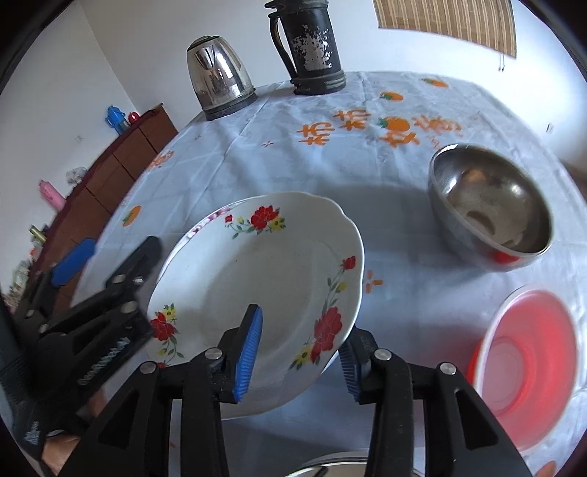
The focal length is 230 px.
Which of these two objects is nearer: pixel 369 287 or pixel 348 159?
pixel 369 287

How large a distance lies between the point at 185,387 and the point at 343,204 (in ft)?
0.690

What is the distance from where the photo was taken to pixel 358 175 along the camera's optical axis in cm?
24.5

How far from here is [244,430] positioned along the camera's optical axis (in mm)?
131

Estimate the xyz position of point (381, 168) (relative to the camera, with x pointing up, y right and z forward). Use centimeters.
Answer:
(10.0, 10.3, 24.3)

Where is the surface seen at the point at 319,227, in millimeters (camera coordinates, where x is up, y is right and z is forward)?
(16, 16, 148)

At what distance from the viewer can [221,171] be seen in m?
0.325

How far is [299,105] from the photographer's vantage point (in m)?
0.405

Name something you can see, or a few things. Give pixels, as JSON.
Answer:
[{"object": "steel bowl", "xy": [491, 205]}, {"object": "red bowl", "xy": [528, 363]}]

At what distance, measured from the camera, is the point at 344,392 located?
134mm

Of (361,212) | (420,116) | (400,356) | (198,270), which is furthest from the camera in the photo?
(420,116)

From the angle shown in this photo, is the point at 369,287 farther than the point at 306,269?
Yes

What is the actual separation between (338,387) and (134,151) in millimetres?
2335

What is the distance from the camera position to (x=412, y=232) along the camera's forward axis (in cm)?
18.8

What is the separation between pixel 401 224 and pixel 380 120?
223 mm

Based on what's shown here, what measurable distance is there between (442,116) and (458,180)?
24.9cm

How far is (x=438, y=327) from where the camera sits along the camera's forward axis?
0.140m

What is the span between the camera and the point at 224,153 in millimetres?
359
